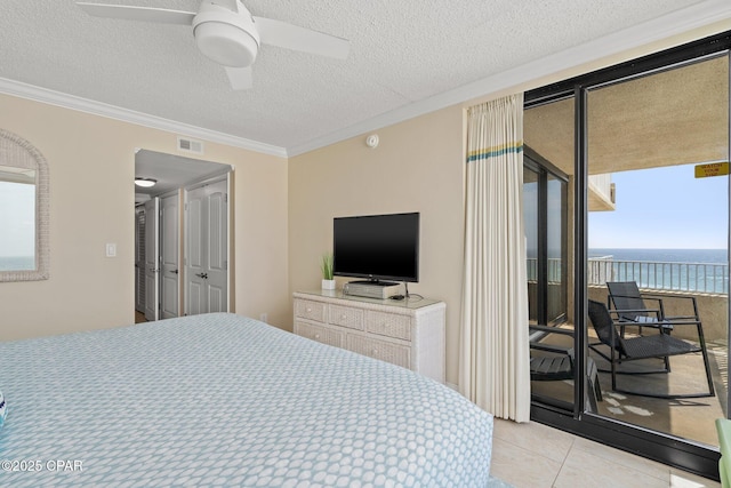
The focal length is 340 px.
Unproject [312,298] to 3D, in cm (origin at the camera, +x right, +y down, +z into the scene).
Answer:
(-49, 50, 312)

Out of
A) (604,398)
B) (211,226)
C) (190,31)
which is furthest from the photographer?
(211,226)

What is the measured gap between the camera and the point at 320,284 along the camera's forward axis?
152 inches

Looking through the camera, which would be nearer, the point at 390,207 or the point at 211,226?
the point at 390,207

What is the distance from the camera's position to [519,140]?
7.80 feet

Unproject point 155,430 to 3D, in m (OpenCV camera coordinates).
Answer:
(-0.54, 0.48, 0.88)

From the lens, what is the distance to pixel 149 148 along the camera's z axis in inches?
127

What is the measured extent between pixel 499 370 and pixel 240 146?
11.2 ft

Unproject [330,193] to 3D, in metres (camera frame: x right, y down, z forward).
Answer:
(-0.38, -0.55, 3.71)

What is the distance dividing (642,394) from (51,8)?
13.6 ft

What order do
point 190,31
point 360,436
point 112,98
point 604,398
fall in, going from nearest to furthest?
point 360,436
point 190,31
point 604,398
point 112,98

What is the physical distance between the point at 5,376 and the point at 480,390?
100 inches

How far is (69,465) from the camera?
0.73 metres

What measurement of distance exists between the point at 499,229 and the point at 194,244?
402 centimetres

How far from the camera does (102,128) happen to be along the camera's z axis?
2951mm

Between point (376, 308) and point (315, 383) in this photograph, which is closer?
point (315, 383)

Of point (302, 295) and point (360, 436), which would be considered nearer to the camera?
point (360, 436)

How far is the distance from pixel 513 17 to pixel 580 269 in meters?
1.55

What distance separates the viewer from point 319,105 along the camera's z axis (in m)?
2.95

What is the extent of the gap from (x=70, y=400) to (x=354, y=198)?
2720 millimetres

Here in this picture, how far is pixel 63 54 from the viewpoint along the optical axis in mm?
2137

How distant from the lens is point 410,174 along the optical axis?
9.82ft

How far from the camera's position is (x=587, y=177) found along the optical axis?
7.19 feet
